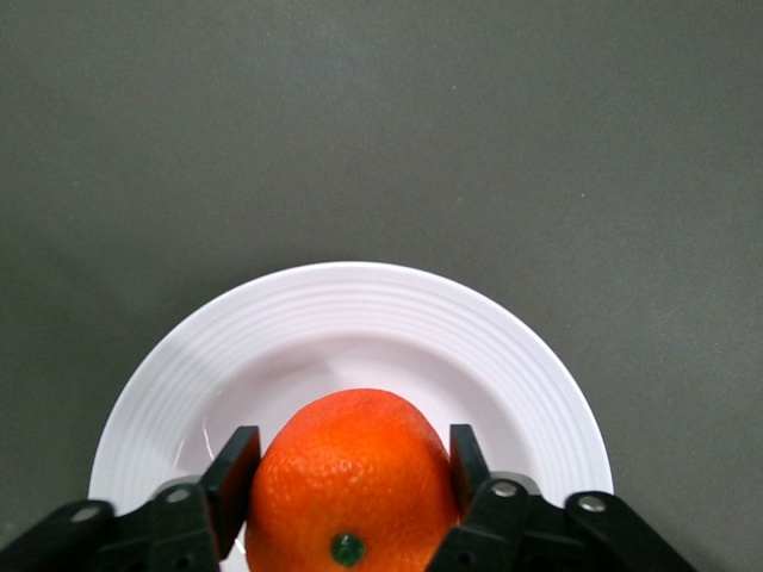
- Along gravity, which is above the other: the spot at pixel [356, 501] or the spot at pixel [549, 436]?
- It's the spot at pixel [356, 501].
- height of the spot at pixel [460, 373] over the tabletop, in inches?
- Its height is 0.9 inches.
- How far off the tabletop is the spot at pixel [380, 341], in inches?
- It's 0.9 inches up.
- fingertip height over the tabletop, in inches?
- The tips are 2.2 inches up.
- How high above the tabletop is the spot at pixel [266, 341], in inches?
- Its height is 1.1 inches.
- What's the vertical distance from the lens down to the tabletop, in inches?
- It's 8.6 inches up.
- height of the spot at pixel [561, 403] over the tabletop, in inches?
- Its height is 1.2 inches.
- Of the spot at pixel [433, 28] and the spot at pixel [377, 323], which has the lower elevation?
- It's the spot at pixel [433, 28].
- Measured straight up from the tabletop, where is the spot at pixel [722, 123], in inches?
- Its height is 0.0 inches.
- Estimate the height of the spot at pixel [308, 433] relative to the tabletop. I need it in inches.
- It's 3.3 inches up.
